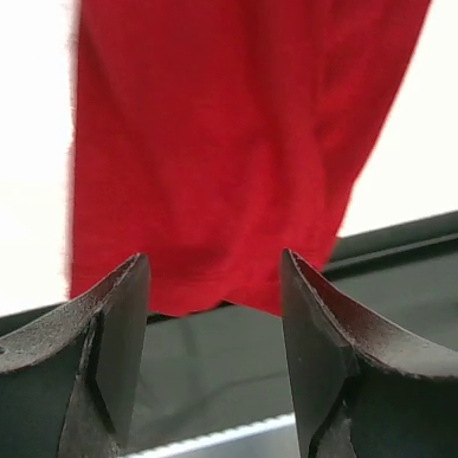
From the tips of the fingers, how far forward along the approach axis is the red cloth at pixel 246,46?
Answer:
133 mm.
Is the gripper pointing at the red cloth at pixel 246,46 tightly enough, meaning within 30 mm? True or false?
Answer:
True.
